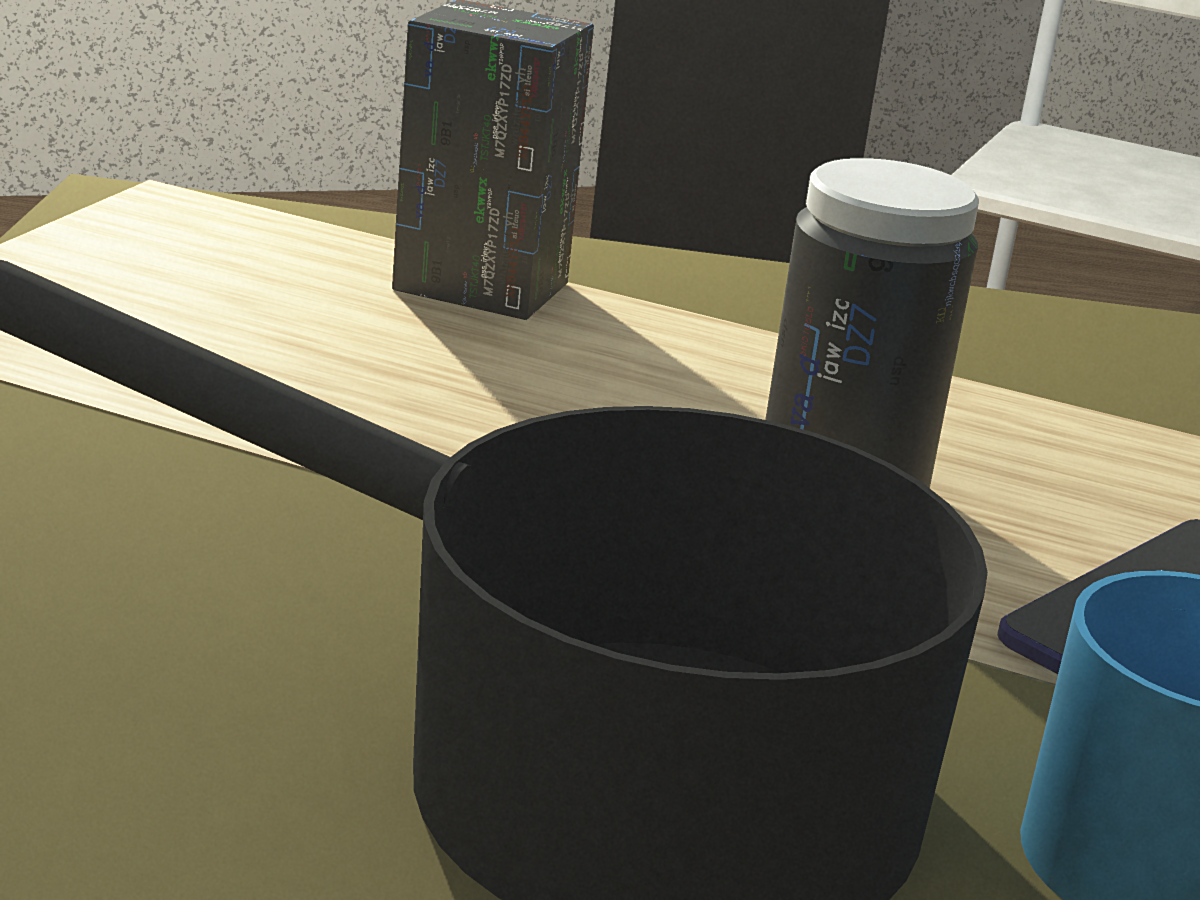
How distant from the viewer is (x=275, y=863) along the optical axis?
0.566m

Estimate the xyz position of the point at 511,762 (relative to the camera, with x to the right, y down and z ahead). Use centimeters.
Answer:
(-2.5, 8.8, 54.0)

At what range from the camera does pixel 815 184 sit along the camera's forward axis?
29.98 inches

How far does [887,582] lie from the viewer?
2.100 ft

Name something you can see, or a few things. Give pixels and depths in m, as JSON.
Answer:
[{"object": "jar", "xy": [875, 308], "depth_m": 0.753}, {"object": "box", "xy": [490, 156], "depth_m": 0.936}]

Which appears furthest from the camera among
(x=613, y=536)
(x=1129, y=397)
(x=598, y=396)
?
(x=1129, y=397)

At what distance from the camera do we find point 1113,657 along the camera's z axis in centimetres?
62.1

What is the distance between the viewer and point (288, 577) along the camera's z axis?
0.715 meters

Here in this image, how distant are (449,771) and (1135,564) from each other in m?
0.337

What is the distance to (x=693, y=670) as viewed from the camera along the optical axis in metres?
0.507

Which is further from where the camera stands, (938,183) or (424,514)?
(938,183)

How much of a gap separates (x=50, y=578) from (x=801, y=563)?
270mm

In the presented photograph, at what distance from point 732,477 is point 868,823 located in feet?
0.503

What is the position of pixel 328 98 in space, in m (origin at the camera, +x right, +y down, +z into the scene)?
(-0.511, -0.662, 3.628)

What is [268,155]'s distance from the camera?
3.637 metres

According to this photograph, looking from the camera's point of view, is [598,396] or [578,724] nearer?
[578,724]

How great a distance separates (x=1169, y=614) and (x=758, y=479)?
142mm

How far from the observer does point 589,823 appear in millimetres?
534
